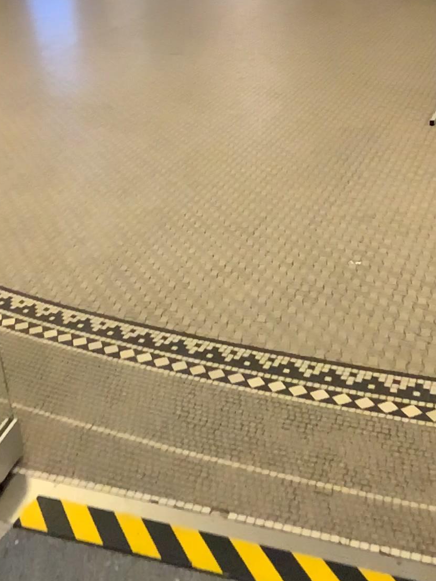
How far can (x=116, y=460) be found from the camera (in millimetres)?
2112

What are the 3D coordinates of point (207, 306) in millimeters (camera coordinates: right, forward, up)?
(-36, 2780, -55)

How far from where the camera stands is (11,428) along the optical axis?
2123 millimetres

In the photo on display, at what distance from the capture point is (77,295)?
115 inches

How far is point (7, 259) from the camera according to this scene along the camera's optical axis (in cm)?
324

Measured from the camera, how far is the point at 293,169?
12.8 feet

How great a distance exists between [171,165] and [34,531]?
245cm

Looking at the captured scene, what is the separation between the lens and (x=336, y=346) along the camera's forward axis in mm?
2507

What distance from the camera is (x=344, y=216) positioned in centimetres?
336

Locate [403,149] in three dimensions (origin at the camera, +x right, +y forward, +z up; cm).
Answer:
(91, 405, 69)

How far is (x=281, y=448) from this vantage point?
2.10 m

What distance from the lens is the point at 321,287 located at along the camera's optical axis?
2834mm

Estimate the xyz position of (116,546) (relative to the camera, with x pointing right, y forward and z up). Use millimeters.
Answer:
(-220, 1854, -557)
